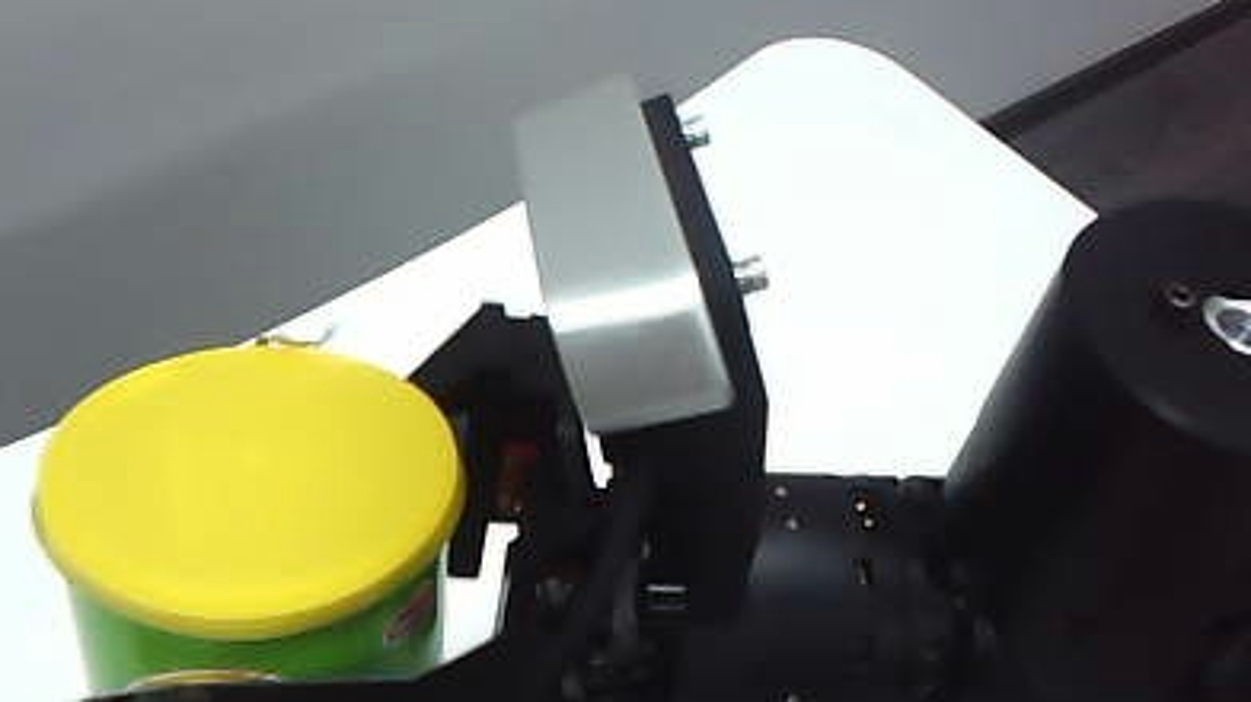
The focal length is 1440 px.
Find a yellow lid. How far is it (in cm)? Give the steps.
Pixel: (250, 489)
Edges: (36, 512), (461, 473)
Apparent span = √((461 − 36)² + (512 − 473)²) = 427 px
Physical span ≈ 6.9 cm
Distance from the camera = focal length × physical span ÷ apparent span = 1440 × 6.9 ÷ 427 = 23.3 cm
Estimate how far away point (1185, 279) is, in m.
0.229
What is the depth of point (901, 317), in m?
0.598
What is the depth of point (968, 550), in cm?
26.0
